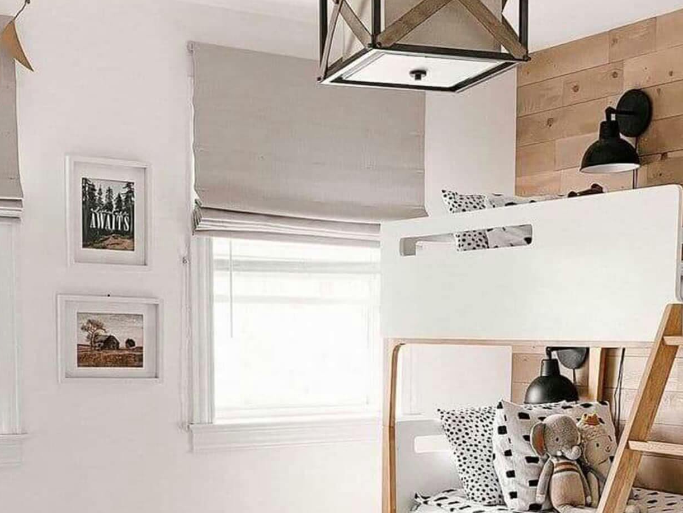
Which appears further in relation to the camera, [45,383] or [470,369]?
[470,369]

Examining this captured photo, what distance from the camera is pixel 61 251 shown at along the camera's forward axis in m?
3.71

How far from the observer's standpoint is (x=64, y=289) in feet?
12.2

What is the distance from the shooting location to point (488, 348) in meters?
4.59

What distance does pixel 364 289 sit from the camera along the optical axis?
443cm

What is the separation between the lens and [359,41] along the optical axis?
2.21 meters

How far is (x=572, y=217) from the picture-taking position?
2962mm

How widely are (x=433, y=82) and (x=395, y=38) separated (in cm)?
35

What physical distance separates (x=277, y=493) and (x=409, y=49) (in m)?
2.39

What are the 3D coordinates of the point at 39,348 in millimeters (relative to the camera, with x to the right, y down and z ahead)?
(-1037, 317, 3656)

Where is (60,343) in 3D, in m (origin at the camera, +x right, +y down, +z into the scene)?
(-0.97, 0.30, 3.69)

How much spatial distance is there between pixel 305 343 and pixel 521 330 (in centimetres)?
134

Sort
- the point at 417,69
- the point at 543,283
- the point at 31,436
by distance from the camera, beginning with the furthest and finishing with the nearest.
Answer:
the point at 31,436 > the point at 543,283 > the point at 417,69

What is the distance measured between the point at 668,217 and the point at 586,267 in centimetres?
32

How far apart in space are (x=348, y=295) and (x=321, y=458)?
681mm

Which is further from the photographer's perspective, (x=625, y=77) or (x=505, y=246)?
(x=625, y=77)

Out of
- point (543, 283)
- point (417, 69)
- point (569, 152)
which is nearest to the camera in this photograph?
point (417, 69)

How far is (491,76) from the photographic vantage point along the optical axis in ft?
7.97

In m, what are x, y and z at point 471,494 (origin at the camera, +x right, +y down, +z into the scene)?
(0.45, 0.83, 3.66)

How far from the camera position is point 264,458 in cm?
408

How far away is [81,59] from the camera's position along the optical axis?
378cm

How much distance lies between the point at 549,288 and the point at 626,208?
372 mm

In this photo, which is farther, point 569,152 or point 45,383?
point 569,152
